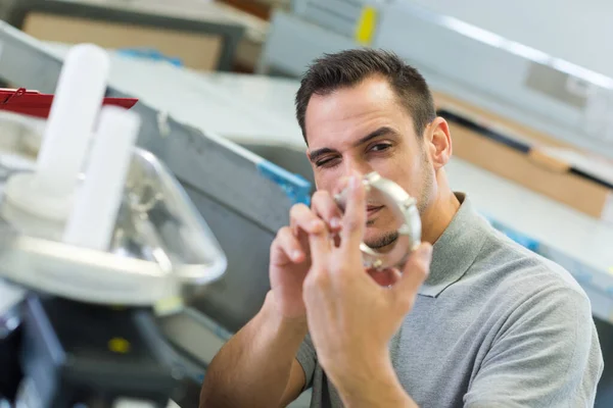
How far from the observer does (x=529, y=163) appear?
246 cm

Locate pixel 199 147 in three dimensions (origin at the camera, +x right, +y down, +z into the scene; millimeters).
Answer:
(-225, -120, 1857)

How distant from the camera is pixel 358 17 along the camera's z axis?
10.6ft

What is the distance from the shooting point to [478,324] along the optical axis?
120 centimetres

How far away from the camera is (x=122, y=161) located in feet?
2.51

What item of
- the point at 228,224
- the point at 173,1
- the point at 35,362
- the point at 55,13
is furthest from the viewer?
the point at 173,1

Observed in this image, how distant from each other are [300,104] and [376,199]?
0.40 meters

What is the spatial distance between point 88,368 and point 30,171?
0.26 meters

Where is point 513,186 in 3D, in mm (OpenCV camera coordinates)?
(574, -50, 2441)

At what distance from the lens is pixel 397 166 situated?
1.28 m

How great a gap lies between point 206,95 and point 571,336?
5.28 ft

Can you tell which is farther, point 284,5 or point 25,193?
point 284,5

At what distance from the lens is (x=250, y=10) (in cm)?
461

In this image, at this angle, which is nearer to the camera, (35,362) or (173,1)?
(35,362)

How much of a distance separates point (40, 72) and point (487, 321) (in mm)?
1451

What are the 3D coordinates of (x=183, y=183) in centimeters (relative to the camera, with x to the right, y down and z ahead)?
(-27, -5, 192)

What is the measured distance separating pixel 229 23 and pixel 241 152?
200 centimetres

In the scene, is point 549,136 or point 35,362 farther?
point 549,136

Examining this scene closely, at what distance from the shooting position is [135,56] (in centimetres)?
279

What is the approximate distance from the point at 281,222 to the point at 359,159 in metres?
0.43

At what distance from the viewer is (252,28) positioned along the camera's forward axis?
3.95 m

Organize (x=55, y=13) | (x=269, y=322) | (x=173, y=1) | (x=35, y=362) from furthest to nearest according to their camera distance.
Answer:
(x=173, y=1), (x=55, y=13), (x=269, y=322), (x=35, y=362)

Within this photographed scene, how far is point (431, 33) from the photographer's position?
298 centimetres
